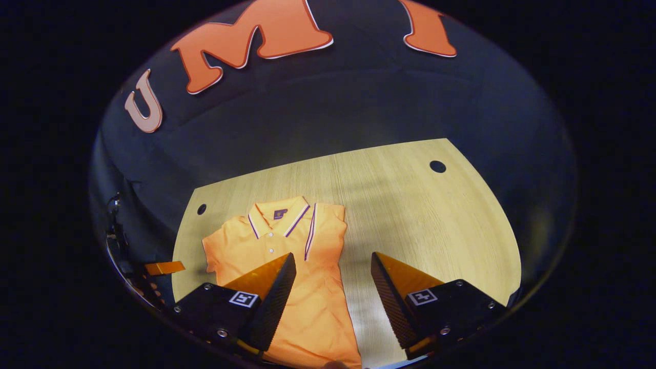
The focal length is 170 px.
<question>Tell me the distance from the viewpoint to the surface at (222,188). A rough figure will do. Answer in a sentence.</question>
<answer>The depth of the surface at (222,188) is 529 mm.</answer>
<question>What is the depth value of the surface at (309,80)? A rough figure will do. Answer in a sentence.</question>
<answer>Relative to the camera, the surface at (309,80) sits at a depth of 286 mm.</answer>
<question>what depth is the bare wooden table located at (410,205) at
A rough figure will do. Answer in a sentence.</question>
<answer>Measured from the camera, the bare wooden table located at (410,205) is 347 mm away.</answer>
